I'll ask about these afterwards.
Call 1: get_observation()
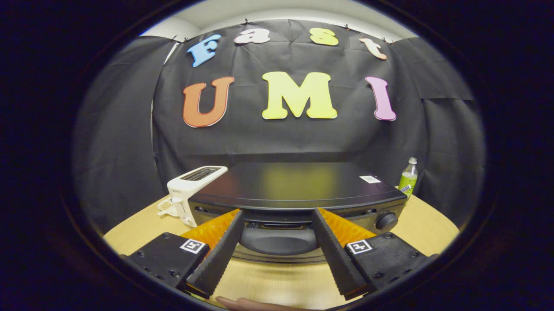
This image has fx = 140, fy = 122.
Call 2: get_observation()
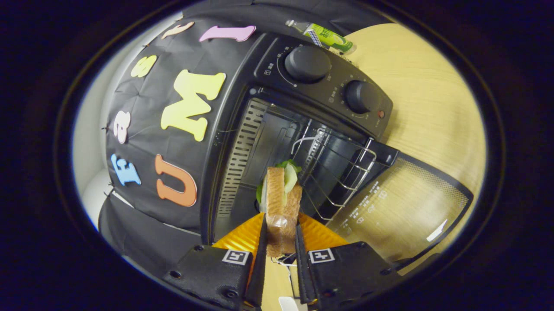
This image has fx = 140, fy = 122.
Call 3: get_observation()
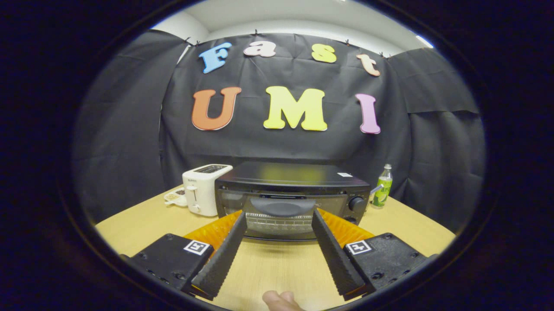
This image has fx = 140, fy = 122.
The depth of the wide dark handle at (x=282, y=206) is two hundred twenty-six millimetres.
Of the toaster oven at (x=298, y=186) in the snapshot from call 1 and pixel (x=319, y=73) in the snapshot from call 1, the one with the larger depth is pixel (x=319, y=73) in the snapshot from call 1.
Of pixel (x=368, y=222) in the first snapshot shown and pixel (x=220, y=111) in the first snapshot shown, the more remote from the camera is pixel (x=220, y=111) in the first snapshot shown.
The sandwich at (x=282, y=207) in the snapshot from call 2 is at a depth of one hundred nineteen millimetres.
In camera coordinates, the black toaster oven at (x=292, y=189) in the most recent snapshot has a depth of two hundred forty-nine millimetres.
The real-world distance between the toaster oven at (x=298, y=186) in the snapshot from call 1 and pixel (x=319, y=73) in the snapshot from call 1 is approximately six hundred fifty-three millimetres.
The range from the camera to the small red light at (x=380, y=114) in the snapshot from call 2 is one hundred eighteen millimetres.
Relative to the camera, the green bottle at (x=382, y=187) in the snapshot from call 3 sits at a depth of three hundred thirty-five millimetres.
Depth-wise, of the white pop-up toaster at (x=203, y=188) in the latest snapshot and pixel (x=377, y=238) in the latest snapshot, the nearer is pixel (x=377, y=238) in the latest snapshot.
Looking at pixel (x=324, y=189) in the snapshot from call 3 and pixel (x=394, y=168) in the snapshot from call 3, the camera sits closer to pixel (x=324, y=189) in the snapshot from call 3.
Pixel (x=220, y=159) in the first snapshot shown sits five hundred seventy-one millimetres from the camera.
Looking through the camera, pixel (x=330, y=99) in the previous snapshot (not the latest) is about one hundred three millimetres away.
